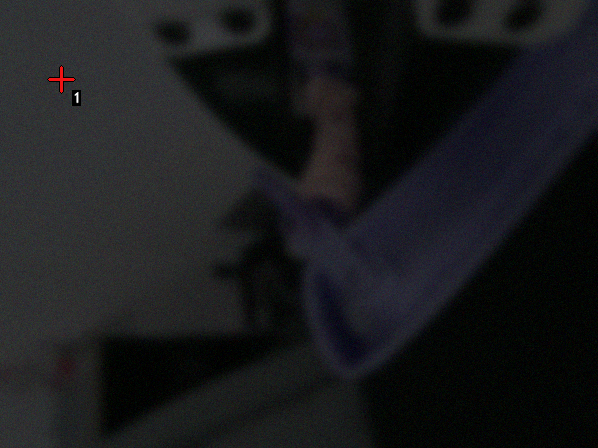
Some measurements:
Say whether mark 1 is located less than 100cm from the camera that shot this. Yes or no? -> Yes
